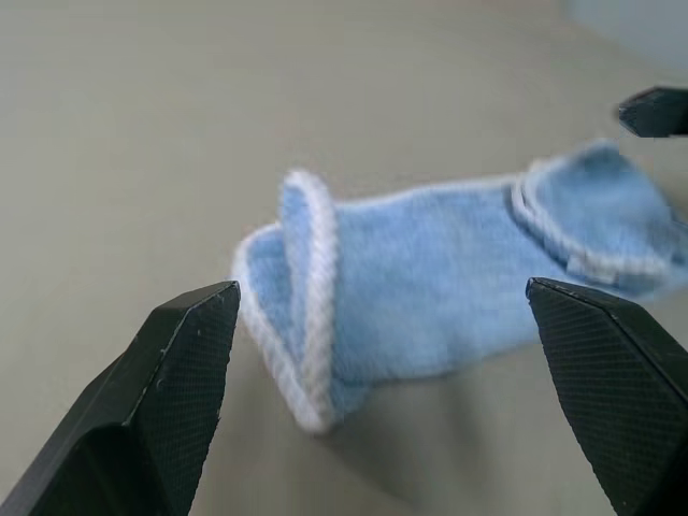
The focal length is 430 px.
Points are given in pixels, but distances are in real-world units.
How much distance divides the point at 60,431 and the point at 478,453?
0.147 metres

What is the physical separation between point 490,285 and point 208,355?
0.160 m

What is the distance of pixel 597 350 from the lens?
7.6 cm

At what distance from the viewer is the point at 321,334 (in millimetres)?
140

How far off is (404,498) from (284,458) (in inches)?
1.71

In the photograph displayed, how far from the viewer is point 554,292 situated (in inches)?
3.63

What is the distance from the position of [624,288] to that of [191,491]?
241 mm

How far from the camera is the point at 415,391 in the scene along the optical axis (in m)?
0.172

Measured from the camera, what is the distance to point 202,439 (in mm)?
78

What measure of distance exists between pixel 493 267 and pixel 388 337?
0.259ft

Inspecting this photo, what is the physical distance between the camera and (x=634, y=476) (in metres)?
0.066

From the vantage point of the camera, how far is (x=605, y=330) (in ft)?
0.241

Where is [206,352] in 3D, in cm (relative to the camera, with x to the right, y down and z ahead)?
(-2.6, 1.8, 8.1)

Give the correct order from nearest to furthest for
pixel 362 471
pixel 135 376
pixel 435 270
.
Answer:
pixel 135 376
pixel 362 471
pixel 435 270

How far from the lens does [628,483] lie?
0.221ft

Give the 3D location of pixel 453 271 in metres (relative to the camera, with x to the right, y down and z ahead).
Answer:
(0.053, 0.006, 0.206)

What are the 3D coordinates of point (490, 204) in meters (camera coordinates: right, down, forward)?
(0.087, -0.033, 0.251)

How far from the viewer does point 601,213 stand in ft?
0.880

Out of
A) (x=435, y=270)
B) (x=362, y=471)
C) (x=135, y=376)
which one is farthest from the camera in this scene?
(x=435, y=270)

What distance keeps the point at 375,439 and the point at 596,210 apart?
0.699ft

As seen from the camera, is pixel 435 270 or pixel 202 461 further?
pixel 435 270

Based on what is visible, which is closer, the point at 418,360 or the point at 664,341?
the point at 664,341

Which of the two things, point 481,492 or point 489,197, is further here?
point 489,197
